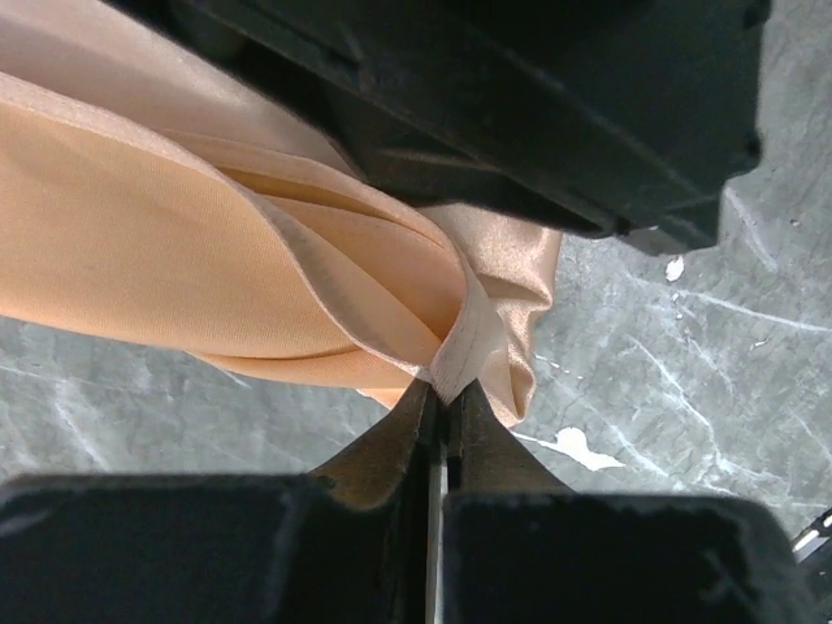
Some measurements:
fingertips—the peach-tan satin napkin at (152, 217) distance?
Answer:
approx. 94 mm
